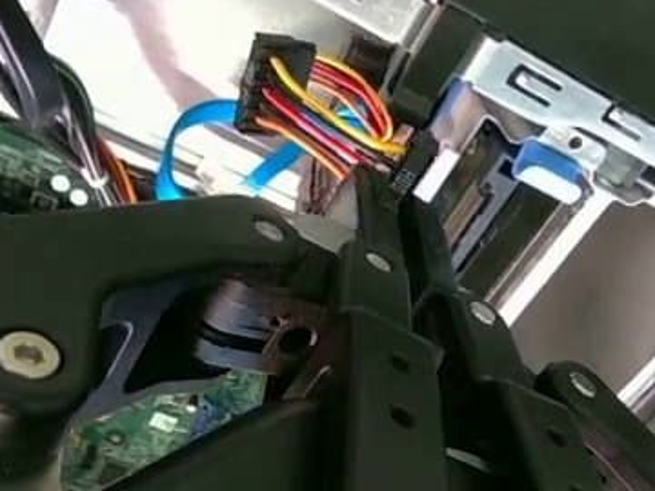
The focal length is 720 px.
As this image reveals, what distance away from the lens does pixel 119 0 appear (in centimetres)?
30.5

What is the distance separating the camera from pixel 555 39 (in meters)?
0.144

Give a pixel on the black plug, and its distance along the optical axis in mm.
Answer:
(270, 77), 172 mm

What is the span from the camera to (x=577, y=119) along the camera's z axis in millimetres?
158

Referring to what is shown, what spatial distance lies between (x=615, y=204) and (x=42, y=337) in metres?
0.244

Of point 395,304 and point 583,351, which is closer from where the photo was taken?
point 395,304

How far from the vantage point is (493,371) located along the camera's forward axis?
0.114 metres

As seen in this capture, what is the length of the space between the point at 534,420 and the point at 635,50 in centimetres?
8.7

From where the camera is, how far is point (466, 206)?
189 millimetres

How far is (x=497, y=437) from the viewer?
3.88 inches

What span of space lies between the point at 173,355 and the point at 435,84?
81mm

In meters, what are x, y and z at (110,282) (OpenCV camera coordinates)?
(-0.026, 0.005, 0.088)

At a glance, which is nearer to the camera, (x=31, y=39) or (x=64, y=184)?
(x=31, y=39)

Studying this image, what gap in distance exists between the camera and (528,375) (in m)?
0.119

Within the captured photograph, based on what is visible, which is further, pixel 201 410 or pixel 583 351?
pixel 201 410

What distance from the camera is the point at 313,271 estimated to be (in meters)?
0.125

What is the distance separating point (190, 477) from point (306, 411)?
2.0cm

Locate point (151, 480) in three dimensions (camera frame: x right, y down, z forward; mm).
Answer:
(-18, 24, 71)
